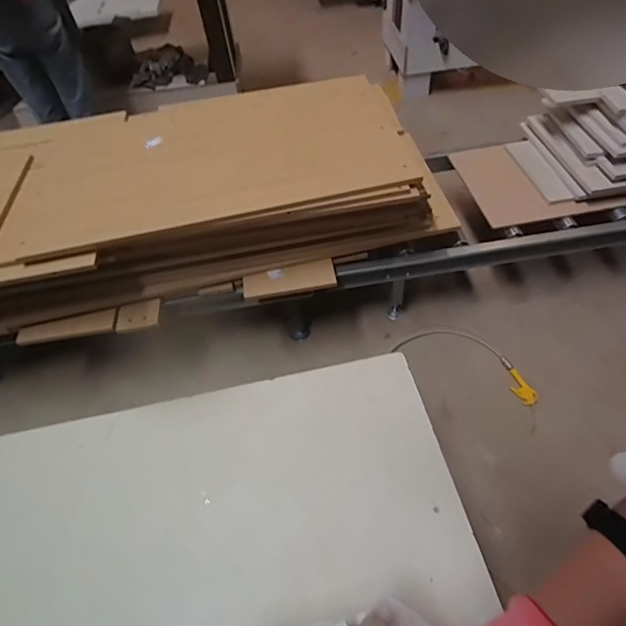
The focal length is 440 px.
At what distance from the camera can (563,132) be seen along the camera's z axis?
5.579 feet

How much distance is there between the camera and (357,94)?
153.8cm

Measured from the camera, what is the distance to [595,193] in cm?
157.5

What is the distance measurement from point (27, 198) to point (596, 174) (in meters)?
1.888

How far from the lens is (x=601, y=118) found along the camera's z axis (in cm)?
159.2

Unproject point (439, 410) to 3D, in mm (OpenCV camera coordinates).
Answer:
(426, 328, 1491)

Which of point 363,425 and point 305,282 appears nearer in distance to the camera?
point 363,425

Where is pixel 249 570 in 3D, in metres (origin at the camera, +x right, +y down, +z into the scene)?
(-0.081, 0.326, 0.560)

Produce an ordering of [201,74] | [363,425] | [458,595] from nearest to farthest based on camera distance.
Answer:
[458,595] → [363,425] → [201,74]

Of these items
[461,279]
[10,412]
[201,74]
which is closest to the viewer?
[10,412]

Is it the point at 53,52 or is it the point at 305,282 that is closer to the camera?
the point at 305,282

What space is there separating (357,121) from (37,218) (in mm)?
1035

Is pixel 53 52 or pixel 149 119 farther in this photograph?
pixel 53 52

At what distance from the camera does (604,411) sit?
146.8 centimetres

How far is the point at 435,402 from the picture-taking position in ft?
4.915

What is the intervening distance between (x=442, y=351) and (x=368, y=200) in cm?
65.4

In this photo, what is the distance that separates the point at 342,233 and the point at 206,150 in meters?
0.575

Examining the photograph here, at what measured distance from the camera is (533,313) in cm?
165.6

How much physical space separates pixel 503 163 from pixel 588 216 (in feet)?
1.225

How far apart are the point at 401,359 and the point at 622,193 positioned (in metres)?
1.389

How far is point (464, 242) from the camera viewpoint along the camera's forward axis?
4.972 ft

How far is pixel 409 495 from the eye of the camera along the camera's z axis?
1.954ft

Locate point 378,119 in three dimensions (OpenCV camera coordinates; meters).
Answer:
(0.215, -0.636, 1.453)
